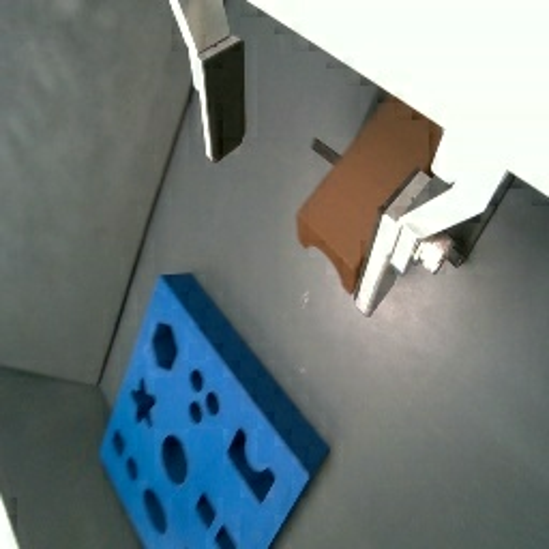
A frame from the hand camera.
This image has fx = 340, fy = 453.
**Question:** Report the depth value at the spot at pixel (x=350, y=247). (Unit: centimetres) A rough figure will do.
**Answer:** 20

**Question:** Work out how far the spot at pixel (x=322, y=95) is from the camera's viewpoint. (Unit: centimetres) A rough figure will do.
**Answer:** 33

**Question:** How far is the spot at pixel (x=490, y=414) from where the picture was taken? (Unit: centimetres) A rough figure will do.
**Answer:** 26

**Question:** What's the camera depth reading for the spot at pixel (x=329, y=472)? (Unit: centimetres) A rough figure will do.
**Answer:** 34

**Question:** Tell me the distance from the viewpoint to the spot at pixel (x=515, y=215). (Unit: centimetres) A rough figure will do.
**Answer:** 25

**Question:** Give me the range from the camera to the spot at pixel (x=200, y=297). (Unit: centimetres) A rough figure will do.
**Answer:** 40

